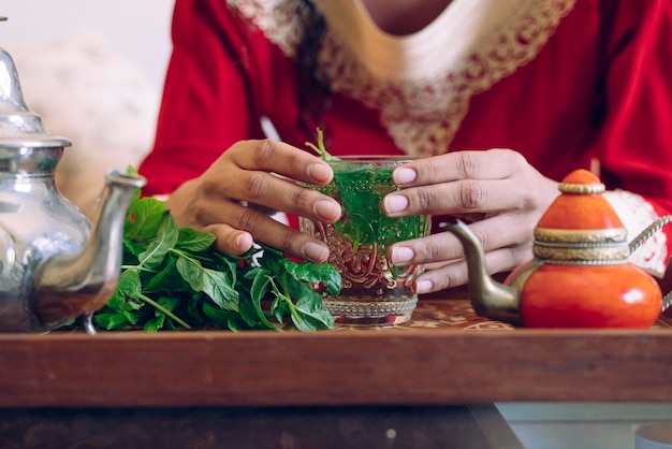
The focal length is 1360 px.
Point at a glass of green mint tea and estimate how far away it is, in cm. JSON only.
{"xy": [368, 244], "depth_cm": 80.3}
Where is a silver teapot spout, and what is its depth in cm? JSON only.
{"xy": [90, 265], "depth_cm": 66.1}
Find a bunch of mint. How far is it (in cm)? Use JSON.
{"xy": [207, 283], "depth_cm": 76.5}
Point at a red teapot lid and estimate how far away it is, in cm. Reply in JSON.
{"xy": [581, 205], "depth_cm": 71.6}
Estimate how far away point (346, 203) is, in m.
0.796
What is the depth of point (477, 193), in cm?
86.0
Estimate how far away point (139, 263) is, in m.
0.788
